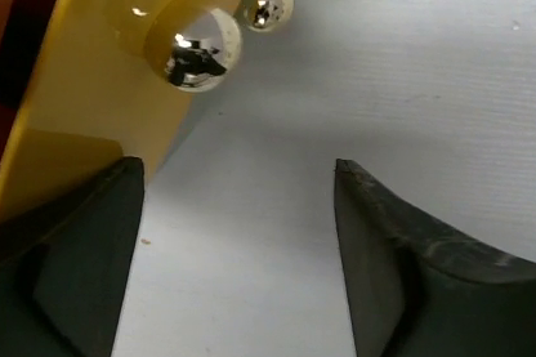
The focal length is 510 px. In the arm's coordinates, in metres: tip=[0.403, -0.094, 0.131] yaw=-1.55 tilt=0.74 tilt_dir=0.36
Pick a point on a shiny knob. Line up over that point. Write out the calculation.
Shiny knob: at (197, 47)
Where the gripper would land: (314, 104)
Offset right in the image ≈ -0.002 m
Offset up in the image ≈ 0.037 m
Image right, in the arm's axes = (cos(yaw), sin(yaw)) = (cos(-1.55), sin(-1.55)) = (0.021, -1.000)
Image up, in the arm's axes = (-sin(yaw), cos(yaw)) = (1.000, 0.021)
Move = offset right * image right + offset up * image up = -0.002 * (0.021, -1.000) + 0.037 * (1.000, 0.021) = (0.037, 0.003) m
Goal = tip + move = (0.403, -0.094) + (0.037, 0.003) = (0.440, -0.091) m
Length of the move = sqrt(0.037^2 + 0.003^2) = 0.037 m
Lined up before moving (within 0.02 m)? 0.037 >= 0.02, so no
